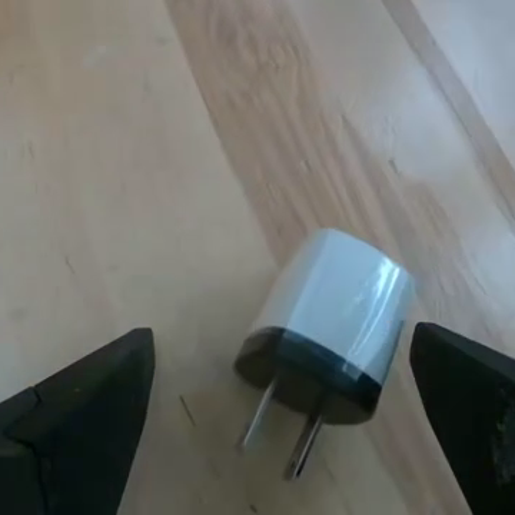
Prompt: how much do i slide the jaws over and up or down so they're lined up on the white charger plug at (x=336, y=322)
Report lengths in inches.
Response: right: 0.3 inches, up: 0.4 inches

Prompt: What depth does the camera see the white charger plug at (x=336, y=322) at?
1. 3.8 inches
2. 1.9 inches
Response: 1.

